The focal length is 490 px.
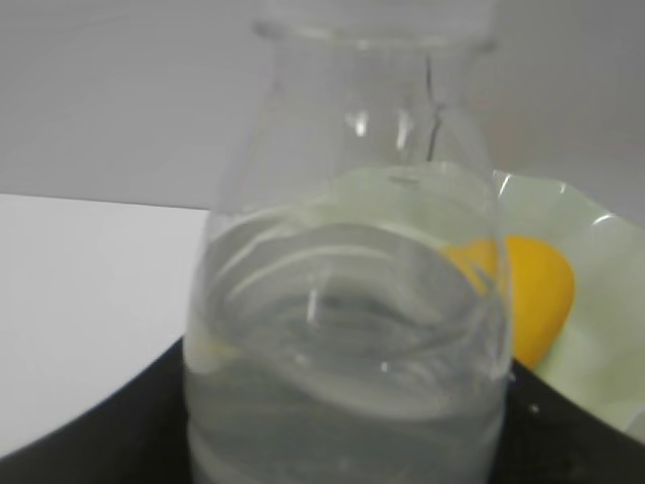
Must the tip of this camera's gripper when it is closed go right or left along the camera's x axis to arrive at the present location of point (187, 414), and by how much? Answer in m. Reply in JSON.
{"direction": "left", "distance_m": 0.028}

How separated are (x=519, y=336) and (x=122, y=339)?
0.193 meters

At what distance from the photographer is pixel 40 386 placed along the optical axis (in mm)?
230

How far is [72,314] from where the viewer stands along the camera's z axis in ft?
0.883

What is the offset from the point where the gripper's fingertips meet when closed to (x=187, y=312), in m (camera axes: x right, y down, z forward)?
(-0.077, 0.013, 0.153)

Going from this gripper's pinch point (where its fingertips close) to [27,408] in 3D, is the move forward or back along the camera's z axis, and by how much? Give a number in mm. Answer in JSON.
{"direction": "forward", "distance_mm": 100}

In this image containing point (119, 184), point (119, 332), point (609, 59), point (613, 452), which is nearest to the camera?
point (613, 452)

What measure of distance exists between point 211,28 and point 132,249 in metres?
0.144

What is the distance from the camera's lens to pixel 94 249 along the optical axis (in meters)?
0.316

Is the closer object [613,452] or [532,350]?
[613,452]

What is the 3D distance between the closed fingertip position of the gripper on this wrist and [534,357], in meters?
0.139

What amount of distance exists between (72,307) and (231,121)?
0.461 feet

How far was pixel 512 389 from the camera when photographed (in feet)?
0.283

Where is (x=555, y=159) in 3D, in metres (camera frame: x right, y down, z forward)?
(0.153, -0.042, 0.328)

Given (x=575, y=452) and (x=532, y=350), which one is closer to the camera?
(x=575, y=452)

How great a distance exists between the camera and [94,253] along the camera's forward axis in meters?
0.312

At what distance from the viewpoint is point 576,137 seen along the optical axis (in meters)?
0.320

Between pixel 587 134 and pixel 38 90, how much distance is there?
0.342 metres

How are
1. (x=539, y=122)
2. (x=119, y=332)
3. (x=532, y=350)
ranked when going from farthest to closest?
(x=539, y=122) > (x=119, y=332) > (x=532, y=350)

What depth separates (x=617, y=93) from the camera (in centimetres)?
30.3

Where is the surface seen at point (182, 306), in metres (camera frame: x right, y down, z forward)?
(-0.078, 0.046, 0.278)

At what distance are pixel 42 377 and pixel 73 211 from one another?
0.482ft

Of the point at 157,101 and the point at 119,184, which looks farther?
the point at 119,184

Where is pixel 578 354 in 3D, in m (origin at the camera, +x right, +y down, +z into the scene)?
(0.131, 0.067, 0.255)

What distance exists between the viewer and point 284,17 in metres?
0.275

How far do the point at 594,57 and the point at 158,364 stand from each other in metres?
0.298

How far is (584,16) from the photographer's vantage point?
0.271 m
